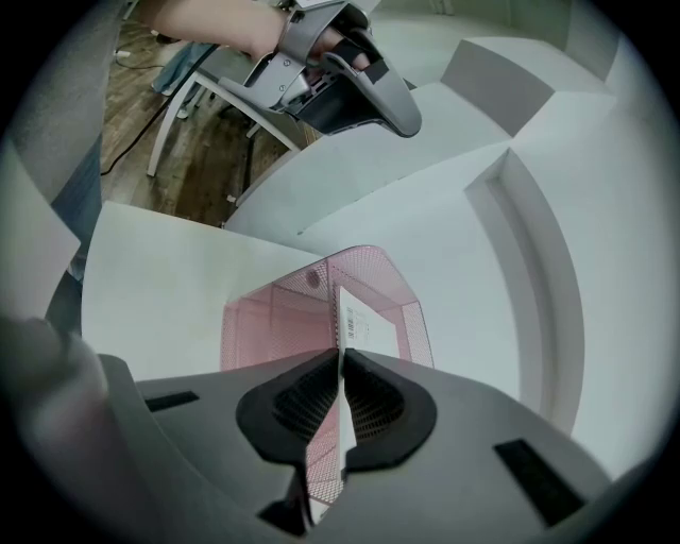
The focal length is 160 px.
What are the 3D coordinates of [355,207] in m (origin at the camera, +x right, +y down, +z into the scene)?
(0.044, -0.197, 0.483)

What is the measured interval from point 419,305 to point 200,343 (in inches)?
17.95

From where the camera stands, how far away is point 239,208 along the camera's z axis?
0.82m

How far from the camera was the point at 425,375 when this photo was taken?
0.07 meters

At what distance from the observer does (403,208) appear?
53.6cm

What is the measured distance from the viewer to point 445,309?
464 millimetres

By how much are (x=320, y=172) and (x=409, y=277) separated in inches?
19.56

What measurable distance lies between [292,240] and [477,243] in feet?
2.13

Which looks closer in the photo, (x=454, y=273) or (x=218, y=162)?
(x=454, y=273)

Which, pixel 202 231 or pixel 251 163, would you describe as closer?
pixel 202 231

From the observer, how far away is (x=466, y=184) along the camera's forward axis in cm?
43.9

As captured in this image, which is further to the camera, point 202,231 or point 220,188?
point 220,188

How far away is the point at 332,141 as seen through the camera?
0.53 metres

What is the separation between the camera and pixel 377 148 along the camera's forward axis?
0.43 metres

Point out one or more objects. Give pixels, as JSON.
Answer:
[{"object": "thin notebook", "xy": [366, 330]}]

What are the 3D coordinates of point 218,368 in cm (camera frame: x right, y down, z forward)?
(-20.9, 16.7, 20.8)

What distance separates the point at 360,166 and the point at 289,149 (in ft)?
2.30

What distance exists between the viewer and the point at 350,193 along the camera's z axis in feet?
1.52
